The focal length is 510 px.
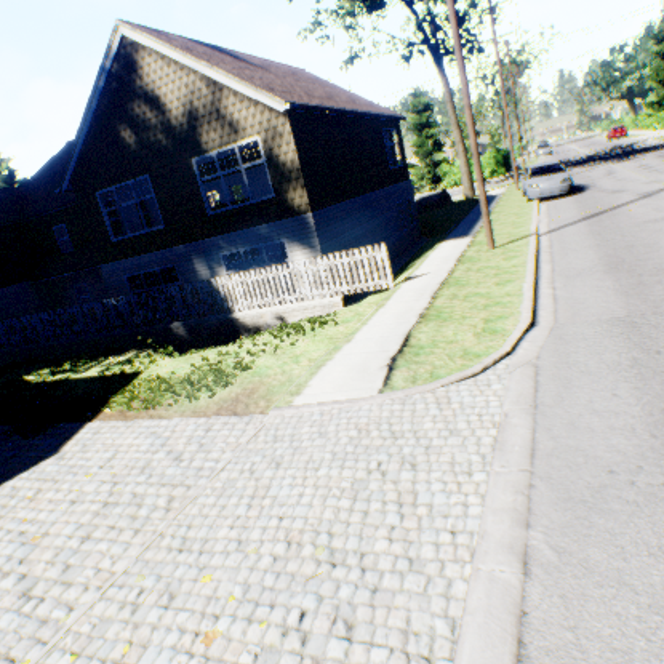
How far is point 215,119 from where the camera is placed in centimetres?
1714

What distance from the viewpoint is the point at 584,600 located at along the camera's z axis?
11.9ft

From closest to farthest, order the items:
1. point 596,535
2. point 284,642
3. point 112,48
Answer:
1. point 284,642
2. point 596,535
3. point 112,48

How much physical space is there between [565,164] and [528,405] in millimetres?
47507

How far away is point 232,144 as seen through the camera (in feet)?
56.5

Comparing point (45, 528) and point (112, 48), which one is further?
point (112, 48)

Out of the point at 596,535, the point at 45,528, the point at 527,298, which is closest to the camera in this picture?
the point at 596,535

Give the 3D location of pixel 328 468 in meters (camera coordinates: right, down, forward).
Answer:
(-0.06, 1.54, 5.87)

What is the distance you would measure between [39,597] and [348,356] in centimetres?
598

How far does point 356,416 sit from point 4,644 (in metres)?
4.46

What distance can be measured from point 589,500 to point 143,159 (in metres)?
18.7

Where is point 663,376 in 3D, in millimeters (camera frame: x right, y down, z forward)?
(3809, 510, 6333)

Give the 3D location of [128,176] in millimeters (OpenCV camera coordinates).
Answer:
(-7948, -6049, 19144)

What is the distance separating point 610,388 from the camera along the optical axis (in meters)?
6.34

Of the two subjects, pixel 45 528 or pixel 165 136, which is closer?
pixel 45 528

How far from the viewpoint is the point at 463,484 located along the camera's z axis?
510 centimetres

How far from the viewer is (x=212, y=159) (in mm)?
23292

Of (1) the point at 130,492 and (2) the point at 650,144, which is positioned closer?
(1) the point at 130,492

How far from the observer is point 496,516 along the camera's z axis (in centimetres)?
458

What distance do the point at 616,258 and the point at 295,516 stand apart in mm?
10230

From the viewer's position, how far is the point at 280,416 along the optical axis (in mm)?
7699

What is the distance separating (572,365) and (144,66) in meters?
17.3

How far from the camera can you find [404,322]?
35.1ft
